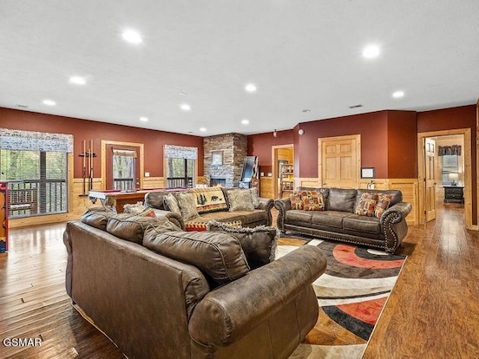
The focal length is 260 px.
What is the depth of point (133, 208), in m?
2.98
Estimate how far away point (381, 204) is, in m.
4.02
